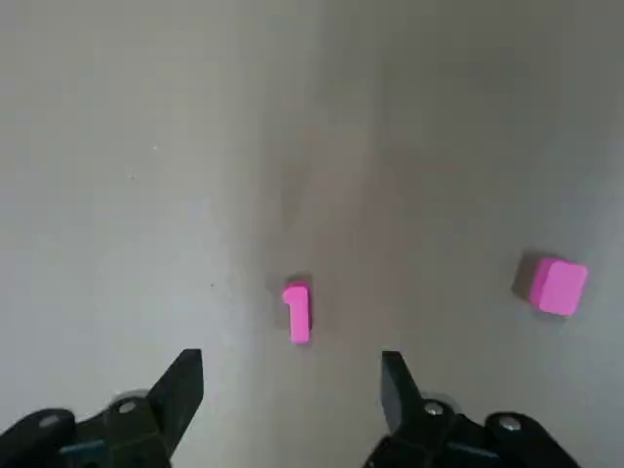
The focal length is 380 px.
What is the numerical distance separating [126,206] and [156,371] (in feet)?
0.382

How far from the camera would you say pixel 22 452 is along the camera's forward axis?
0.085m

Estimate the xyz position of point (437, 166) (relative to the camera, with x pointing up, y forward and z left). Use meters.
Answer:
(0.045, 0.233, -0.076)

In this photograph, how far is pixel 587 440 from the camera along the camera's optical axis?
261mm

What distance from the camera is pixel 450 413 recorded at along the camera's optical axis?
0.098 metres

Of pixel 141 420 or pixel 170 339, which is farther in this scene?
pixel 170 339

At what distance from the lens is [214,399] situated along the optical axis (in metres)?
0.265

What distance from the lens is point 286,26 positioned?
22.1 cm

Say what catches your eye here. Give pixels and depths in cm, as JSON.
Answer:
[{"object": "desk", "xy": [146, 146], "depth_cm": 23.6}, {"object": "block", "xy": [556, 286], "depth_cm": 23.0}]

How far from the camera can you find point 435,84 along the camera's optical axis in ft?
0.735

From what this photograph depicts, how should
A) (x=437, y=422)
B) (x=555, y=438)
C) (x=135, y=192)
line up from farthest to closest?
(x=555, y=438)
(x=135, y=192)
(x=437, y=422)

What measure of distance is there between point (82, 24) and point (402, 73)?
0.193 meters

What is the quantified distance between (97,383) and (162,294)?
8.4cm

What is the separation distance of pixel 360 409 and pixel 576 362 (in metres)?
0.149

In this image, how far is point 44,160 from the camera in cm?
23.9

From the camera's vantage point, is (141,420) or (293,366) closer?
(141,420)

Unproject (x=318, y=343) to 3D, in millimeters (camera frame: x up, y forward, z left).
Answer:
(-70, 256, -3)

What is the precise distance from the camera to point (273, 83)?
0.744ft
